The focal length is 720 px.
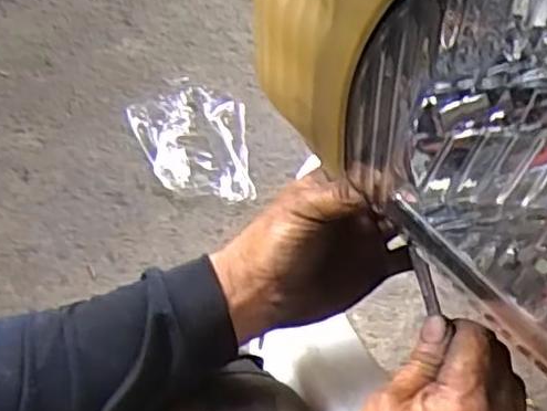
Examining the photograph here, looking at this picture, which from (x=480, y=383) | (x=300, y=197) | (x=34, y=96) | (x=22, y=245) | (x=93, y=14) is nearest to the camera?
(x=480, y=383)

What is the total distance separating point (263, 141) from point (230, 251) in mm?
735

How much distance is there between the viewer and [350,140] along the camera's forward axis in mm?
346

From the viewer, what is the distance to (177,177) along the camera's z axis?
1.117 metres

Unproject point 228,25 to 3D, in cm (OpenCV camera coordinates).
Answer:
(-8.5, -33.5, 134.3)

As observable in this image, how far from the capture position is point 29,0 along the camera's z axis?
52.51 inches

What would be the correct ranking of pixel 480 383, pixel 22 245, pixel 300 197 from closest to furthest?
pixel 480 383 < pixel 300 197 < pixel 22 245

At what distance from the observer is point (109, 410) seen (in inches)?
16.33

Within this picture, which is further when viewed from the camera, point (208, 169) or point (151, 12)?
point (151, 12)

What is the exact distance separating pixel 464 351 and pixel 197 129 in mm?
846

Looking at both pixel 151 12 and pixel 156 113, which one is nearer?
pixel 156 113

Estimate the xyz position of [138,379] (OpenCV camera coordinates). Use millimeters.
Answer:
(-80, 103, 424)

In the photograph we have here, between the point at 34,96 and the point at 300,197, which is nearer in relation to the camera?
the point at 300,197

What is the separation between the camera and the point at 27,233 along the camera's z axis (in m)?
1.039

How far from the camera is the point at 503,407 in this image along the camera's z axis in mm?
379

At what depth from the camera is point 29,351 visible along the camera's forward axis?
41.2 centimetres

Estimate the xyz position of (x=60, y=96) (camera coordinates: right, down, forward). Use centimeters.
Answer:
(-35.8, -18.3, 120.1)

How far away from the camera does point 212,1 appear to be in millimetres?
1384

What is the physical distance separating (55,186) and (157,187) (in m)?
0.156

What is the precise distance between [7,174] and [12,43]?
0.302 meters

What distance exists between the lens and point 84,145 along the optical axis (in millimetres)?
1139

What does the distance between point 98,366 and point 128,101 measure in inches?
33.23

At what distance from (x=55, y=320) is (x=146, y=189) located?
0.682 metres
